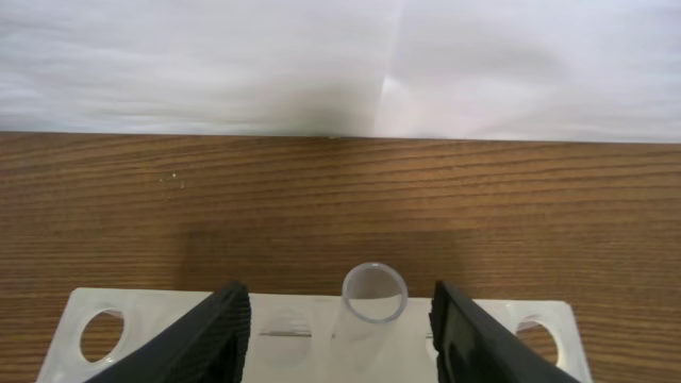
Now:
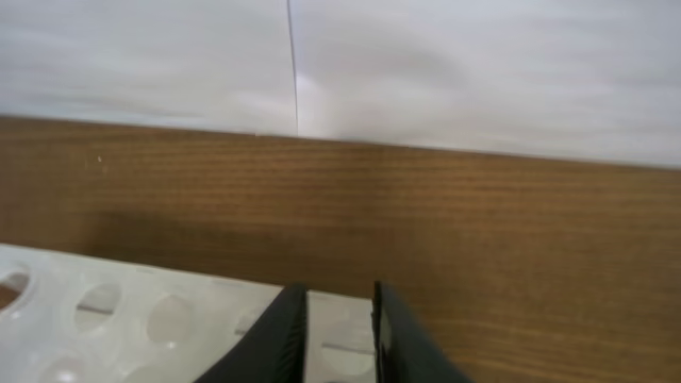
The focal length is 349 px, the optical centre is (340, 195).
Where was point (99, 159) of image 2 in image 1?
[173, 174]
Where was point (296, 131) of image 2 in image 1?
[372, 131]
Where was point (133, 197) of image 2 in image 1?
[219, 213]
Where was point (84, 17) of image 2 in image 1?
[167, 30]
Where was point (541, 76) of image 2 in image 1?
[645, 64]
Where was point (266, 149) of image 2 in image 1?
[343, 152]
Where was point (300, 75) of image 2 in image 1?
[388, 77]
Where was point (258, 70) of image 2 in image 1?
[346, 74]
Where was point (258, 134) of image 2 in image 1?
[331, 136]
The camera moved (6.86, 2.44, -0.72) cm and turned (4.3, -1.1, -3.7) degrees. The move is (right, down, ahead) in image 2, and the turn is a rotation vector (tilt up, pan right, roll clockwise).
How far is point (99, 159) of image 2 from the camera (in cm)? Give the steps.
Same point in image 1: (173, 174)
Lens distortion: small
Without the rotation = (173, 174) rotated by (-4.3, 1.1, 3.7) degrees = (182, 190)
Shift in x = 182 − 99 = 83 px
Pixels from centre = 182 − 340 = -158 px
Depth = (focal length × move right − pixels from centre × move ahead) / shift = (349 × 6.86 − (-158) × (-0.72)) / 83 = (2394.14 − 113.76) / 83 = 2280.38 / 83 = 27.5 cm
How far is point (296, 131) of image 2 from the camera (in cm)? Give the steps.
Same point in image 1: (372, 131)
Lens distortion: small
Without the rotation = (372, 131) rotated by (-4.3, 1.1, 3.7) degrees = (382, 160)
Shift in x = 382 − 296 = 86 px
Pixels from centre = 382 − 340 = 42 px
Depth = (focal length × move right − pixels from centre × move ahead) / shift = (349 × 6.86 − 42 × (-0.72)) / 86 = (2394.14 − (-30.24)) / 86 = 2424.38 / 86 = 28.2 cm
